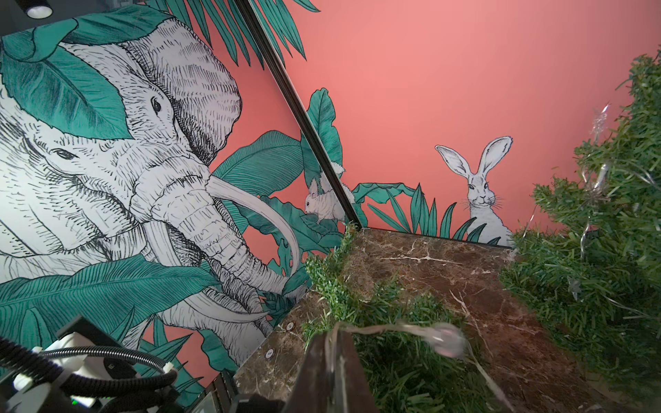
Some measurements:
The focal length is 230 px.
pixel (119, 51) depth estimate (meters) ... 0.580
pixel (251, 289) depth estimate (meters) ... 0.820
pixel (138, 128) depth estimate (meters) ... 0.610
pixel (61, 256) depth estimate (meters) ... 0.542
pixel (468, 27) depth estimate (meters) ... 0.445
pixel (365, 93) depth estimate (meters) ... 0.675
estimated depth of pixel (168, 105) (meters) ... 0.646
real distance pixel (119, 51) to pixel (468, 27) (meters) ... 0.806
